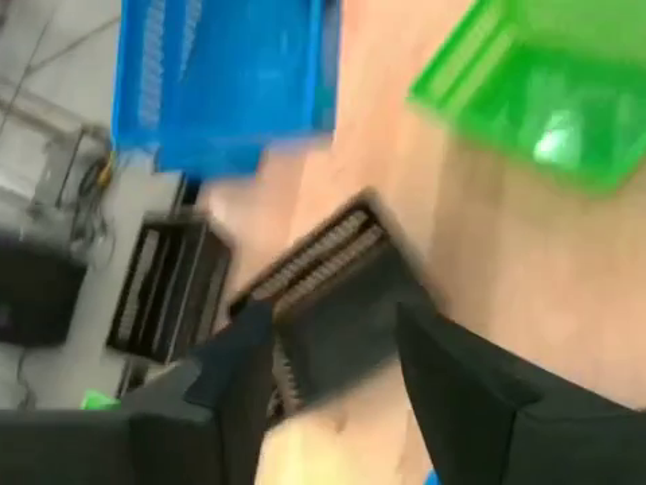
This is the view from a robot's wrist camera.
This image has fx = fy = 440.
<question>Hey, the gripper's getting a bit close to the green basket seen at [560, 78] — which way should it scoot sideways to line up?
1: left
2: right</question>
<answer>2: right</answer>
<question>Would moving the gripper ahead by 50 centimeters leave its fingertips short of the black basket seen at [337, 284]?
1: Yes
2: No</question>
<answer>2: No</answer>
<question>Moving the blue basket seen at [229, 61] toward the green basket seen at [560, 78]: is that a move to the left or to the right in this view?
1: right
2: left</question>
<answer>1: right</answer>
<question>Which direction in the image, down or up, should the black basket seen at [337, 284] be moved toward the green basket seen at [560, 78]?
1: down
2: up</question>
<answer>2: up</answer>
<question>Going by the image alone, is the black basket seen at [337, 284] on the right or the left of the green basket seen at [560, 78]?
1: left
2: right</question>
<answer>1: left</answer>
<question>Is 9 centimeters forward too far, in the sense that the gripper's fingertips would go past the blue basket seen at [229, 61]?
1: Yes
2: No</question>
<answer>2: No</answer>
